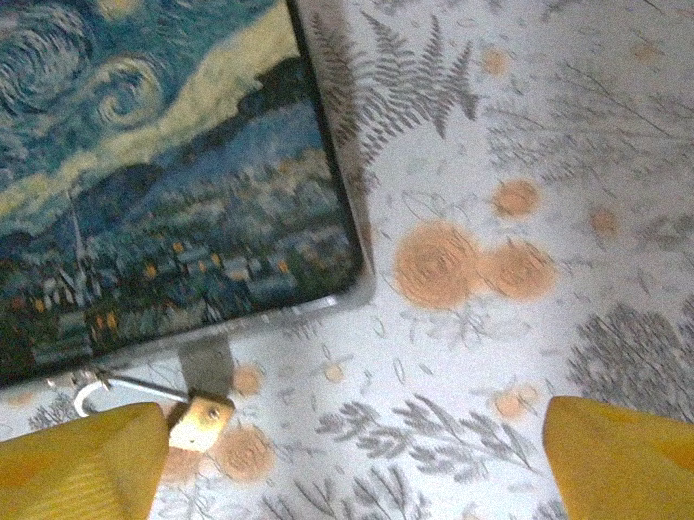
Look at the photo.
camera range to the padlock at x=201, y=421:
21 cm
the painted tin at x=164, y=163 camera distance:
16 cm
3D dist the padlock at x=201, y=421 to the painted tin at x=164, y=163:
13 cm
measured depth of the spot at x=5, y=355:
16 cm
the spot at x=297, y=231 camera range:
15 cm
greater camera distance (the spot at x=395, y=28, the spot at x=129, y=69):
the spot at x=395, y=28
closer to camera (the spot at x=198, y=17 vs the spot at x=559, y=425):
the spot at x=559, y=425
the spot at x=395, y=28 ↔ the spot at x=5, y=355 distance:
25 cm
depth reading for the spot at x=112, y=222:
16 cm
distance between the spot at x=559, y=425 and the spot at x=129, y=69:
19 cm
